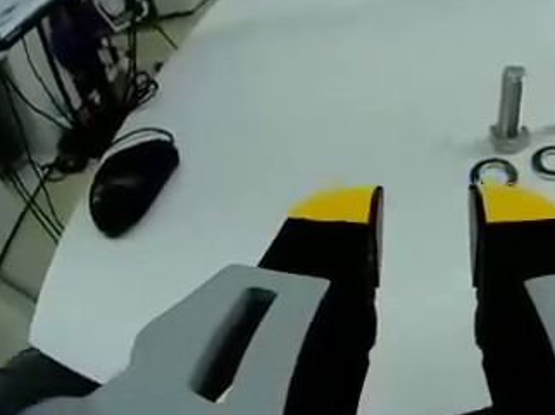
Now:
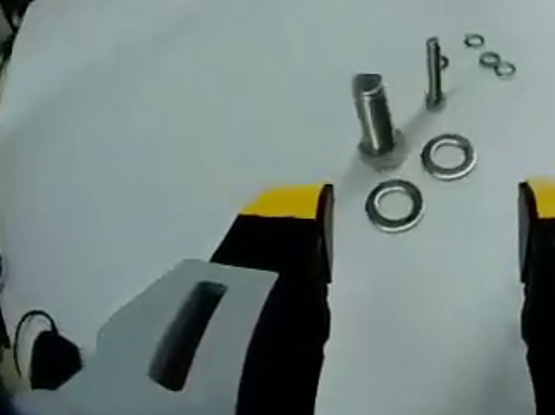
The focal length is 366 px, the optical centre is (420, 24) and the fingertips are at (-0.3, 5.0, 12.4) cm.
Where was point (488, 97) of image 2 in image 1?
out of view
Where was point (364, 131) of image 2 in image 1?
[500, 113]
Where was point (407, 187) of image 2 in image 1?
[509, 169]
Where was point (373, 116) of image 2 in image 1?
[509, 99]
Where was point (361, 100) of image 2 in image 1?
[505, 85]
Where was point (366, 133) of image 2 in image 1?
[500, 115]
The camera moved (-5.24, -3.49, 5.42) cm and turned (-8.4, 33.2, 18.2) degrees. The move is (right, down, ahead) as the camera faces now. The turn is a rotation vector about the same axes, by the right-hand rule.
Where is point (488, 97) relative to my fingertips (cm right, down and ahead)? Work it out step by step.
In image 1: out of view, so can't triangulate
Depth ≈ 27.5 cm
Right of the camera ≈ 5.3 cm
Down from the camera ≈ 5.6 cm
Offset = (right, down, depth) - fingertips = (5.3, 5.6, 27.5) - (-0.3, 5.0, 12.4) = (5.6, 0.6, 15.1) cm
Between the fingers? no
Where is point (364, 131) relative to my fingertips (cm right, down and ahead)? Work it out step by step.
In image 1: (500, 113)
Lens distortion: small
Without the rotation = (500, 113) rotated by (8.4, -33.2, -18.2) degrees = (301, 64)
Parallax in y = 64 - 131 = -67 px
Pixels from centre = 64 - 24 = 40 px
Depth = (focal length · move down - pixels from centre · move ahead) / parallax = (366 · (-3.49) - 40 · 5.42) / (-67) = (-1277.34 - 216.8) / (-67) = -1494.14 / (-67) = 22.3 cm
Right of the camera ≈ -3.5 cm
Down from the camera ≈ 6.8 cm
Offset = (right, down, depth) - fingertips = (-3.5, 6.8, 22.3) - (-0.3, 5.0, 12.4) = (-3.2, 1.8, 9.9) cm
Between the fingers? no
